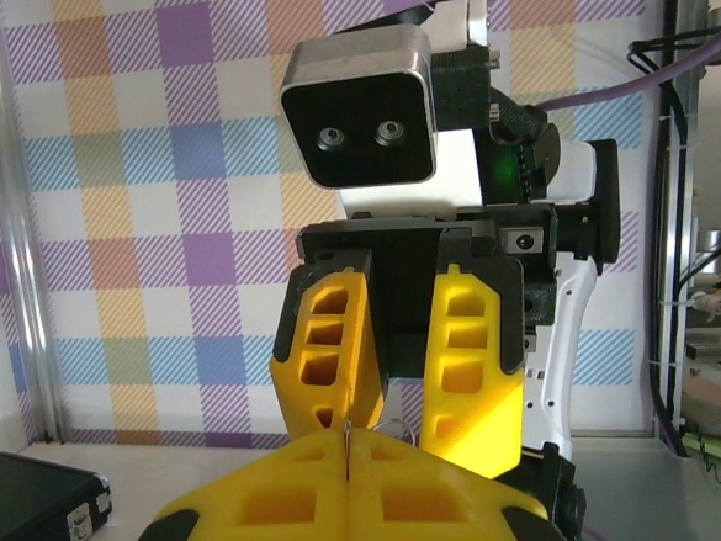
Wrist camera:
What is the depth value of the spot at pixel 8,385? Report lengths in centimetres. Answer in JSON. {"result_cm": 80.0}
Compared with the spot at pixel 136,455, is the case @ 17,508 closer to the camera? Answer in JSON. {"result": true}
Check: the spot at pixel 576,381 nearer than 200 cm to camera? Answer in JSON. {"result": true}
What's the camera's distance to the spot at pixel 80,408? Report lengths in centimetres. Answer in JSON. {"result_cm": 87.3}
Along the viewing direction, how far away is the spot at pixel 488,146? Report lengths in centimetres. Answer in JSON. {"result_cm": 26.5}
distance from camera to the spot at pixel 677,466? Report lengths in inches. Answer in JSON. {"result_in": 25.7}
